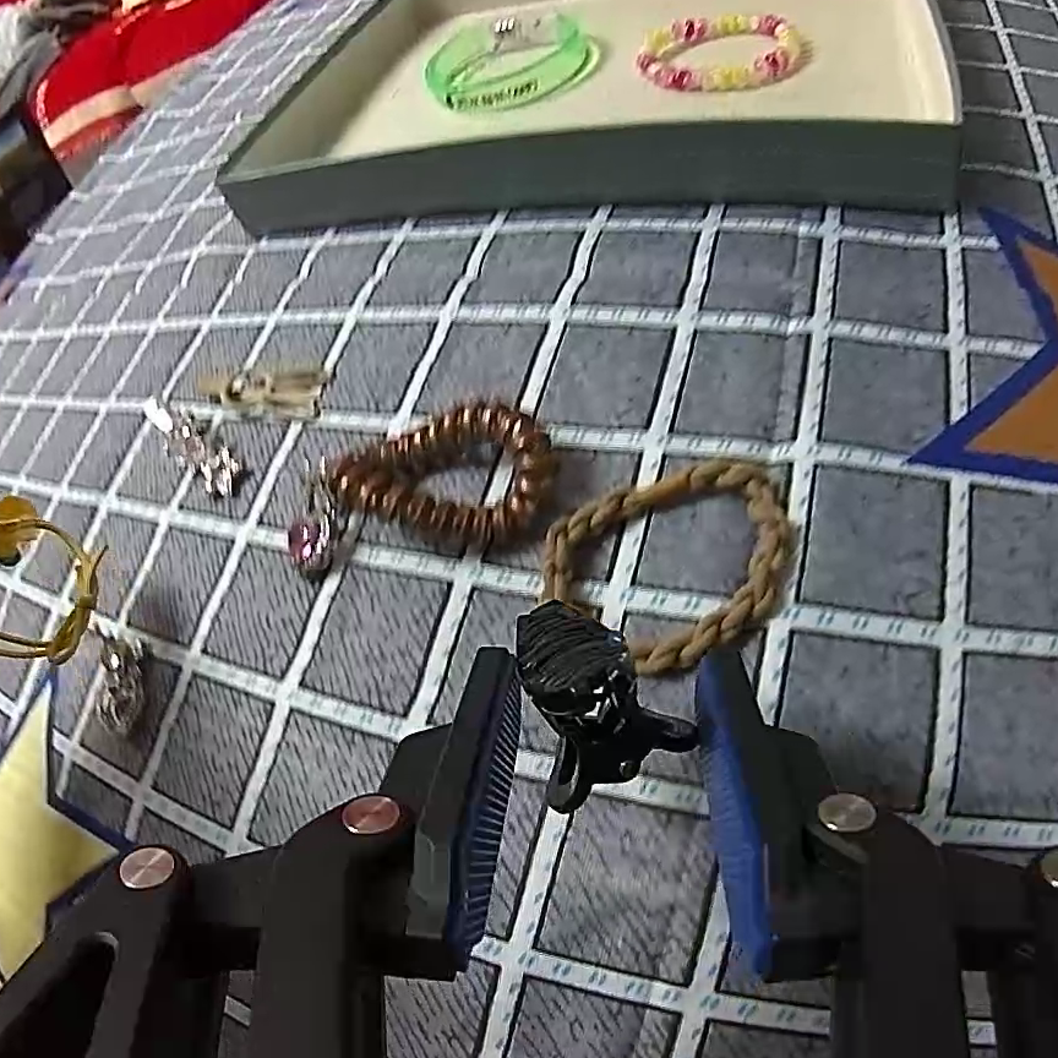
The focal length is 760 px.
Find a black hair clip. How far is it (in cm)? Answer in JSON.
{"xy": [582, 691], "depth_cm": 10.3}
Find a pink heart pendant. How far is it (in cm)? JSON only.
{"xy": [315, 538], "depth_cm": 19.6}
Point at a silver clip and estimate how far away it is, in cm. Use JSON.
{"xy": [202, 446], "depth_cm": 23.6}
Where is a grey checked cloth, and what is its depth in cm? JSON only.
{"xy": [870, 385], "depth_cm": 19.1}
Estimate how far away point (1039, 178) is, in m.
0.220
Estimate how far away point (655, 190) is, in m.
0.240
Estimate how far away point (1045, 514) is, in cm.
16.1
